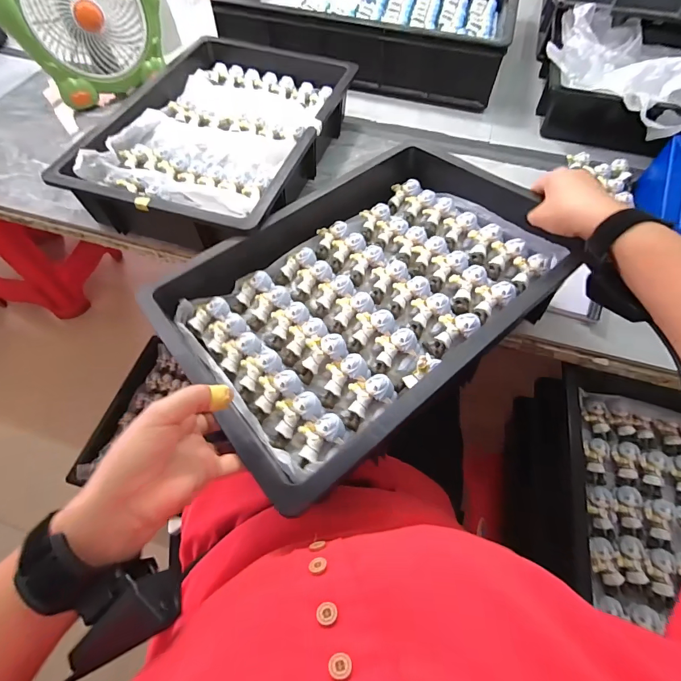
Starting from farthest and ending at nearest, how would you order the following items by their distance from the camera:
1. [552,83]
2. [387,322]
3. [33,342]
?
[33,342] > [552,83] > [387,322]

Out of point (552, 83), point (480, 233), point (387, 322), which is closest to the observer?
point (387, 322)

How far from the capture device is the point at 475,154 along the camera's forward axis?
27.38 inches

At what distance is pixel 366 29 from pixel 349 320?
24.44 inches

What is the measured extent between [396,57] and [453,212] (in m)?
0.420

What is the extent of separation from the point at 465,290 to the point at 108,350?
2.007m

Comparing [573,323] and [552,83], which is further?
[552,83]

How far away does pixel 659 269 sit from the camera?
0.988 feet

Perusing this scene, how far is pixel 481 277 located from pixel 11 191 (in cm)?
77.0

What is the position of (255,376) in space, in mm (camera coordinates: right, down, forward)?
(-89, 38, 397)

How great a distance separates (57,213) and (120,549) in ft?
1.955

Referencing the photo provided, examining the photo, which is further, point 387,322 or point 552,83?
point 552,83

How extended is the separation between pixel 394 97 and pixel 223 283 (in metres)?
0.573

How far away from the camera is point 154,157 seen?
23.13 inches

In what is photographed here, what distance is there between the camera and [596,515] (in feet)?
1.559

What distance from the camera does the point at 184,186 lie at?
0.558 meters

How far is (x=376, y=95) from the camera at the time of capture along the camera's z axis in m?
0.771

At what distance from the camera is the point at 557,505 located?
436 millimetres

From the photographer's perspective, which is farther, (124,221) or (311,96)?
(311,96)

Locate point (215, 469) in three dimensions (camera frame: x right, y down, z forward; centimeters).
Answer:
(-9.6, 9.9, 29.1)

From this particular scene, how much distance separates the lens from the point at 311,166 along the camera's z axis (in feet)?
2.028

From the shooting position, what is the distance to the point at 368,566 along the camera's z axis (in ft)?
0.757

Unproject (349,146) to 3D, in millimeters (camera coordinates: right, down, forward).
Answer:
(16, -357, 699)
